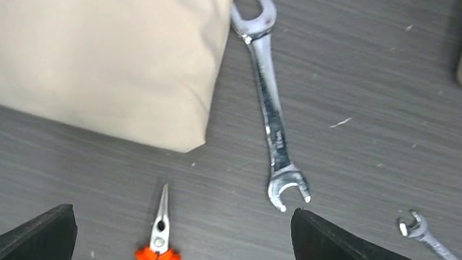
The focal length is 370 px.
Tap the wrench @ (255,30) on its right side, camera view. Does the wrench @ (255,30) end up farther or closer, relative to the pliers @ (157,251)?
closer
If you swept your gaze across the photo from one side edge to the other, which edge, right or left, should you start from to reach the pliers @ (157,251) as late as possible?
right
